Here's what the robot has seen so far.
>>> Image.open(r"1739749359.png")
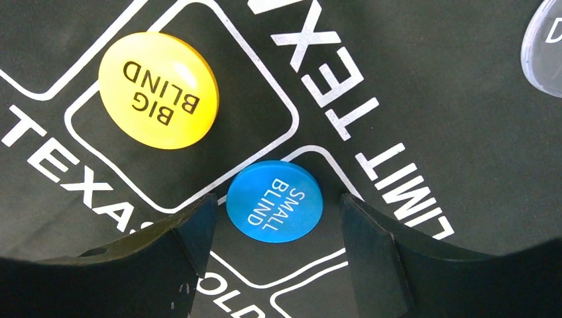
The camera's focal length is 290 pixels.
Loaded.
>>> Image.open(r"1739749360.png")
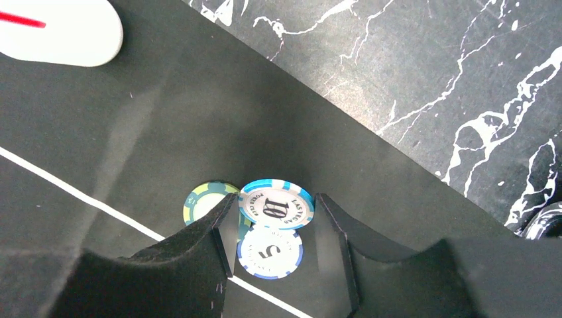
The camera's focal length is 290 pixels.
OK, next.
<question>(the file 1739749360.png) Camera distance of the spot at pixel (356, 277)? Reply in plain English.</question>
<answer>Along the camera's viewing axis, the spot at pixel (356, 277) is 7.3 cm out.</answer>
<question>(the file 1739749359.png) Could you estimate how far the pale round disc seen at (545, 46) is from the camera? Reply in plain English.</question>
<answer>The estimated depth of the pale round disc seen at (545, 46) from the camera is 11.3 cm.</answer>
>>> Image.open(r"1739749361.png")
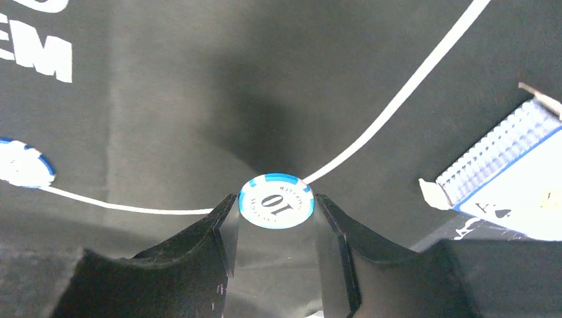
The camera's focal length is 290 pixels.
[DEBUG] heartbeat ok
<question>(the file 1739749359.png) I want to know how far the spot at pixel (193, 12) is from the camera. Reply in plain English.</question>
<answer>The spot at pixel (193, 12) lies at roughly 11.0 cm from the camera.</answer>
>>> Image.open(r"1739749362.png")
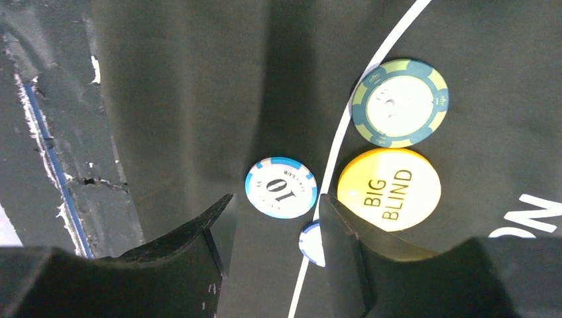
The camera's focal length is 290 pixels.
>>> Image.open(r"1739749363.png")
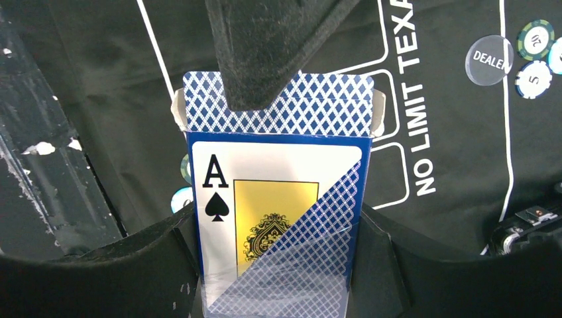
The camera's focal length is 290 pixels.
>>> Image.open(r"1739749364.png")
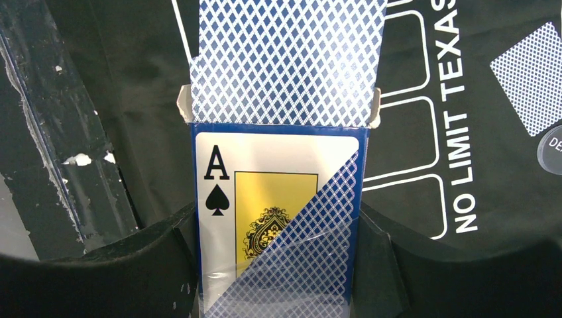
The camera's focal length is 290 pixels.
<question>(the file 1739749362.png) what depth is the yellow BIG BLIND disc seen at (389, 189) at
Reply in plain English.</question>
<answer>The camera depth at the yellow BIG BLIND disc seen at (389, 189) is 14.7 cm.</answer>
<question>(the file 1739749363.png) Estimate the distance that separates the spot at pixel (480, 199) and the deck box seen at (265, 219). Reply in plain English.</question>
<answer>The spot at pixel (480, 199) and the deck box seen at (265, 219) sit about 33.9 cm from each other.</answer>
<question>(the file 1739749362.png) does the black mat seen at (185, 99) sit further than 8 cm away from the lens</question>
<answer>yes</answer>
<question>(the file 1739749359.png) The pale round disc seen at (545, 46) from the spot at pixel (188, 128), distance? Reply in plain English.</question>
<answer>distance from the pale round disc seen at (545, 46) to the spot at pixel (188, 128) is roughly 15.0 cm</answer>
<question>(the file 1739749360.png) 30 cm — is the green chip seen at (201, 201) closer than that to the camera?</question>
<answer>yes</answer>
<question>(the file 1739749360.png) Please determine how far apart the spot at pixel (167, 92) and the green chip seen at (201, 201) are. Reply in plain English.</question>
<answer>The vector from the spot at pixel (167, 92) to the green chip seen at (201, 201) has a length of 6.3 cm.</answer>
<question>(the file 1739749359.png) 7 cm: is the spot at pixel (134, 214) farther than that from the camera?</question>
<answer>yes</answer>
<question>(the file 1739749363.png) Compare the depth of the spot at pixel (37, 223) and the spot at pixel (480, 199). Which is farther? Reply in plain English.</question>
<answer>For the spot at pixel (37, 223) versus the spot at pixel (480, 199), the deeper object is the spot at pixel (480, 199).</answer>
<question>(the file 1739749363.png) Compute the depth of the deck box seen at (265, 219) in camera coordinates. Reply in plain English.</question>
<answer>The depth of the deck box seen at (265, 219) is 11.0 cm.</answer>
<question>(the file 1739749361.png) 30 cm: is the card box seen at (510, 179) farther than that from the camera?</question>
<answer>no</answer>
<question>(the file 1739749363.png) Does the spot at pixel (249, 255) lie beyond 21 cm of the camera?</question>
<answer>no</answer>
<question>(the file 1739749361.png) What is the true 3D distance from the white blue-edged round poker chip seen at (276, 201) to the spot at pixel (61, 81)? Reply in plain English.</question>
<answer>The 3D distance between the white blue-edged round poker chip seen at (276, 201) and the spot at pixel (61, 81) comes to 12.1 cm.</answer>
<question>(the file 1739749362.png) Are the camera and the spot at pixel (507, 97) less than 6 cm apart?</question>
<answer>no</answer>
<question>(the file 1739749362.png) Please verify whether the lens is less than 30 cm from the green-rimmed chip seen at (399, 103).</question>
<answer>yes</answer>
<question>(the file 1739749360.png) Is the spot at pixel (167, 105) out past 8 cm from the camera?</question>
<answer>yes</answer>
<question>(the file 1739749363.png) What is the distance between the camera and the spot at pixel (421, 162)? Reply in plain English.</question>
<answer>The z-distance from the camera to the spot at pixel (421, 162) is 32.3 cm.</answer>
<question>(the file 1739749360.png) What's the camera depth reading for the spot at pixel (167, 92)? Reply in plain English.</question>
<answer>From where the picture was taken, the spot at pixel (167, 92) is about 15.3 cm away.</answer>
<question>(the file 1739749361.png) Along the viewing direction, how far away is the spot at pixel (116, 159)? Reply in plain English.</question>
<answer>The depth of the spot at pixel (116, 159) is 17.4 cm.</answer>
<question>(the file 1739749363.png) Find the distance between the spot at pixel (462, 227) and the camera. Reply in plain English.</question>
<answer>The distance from the camera to the spot at pixel (462, 227) is 35.0 cm.</answer>
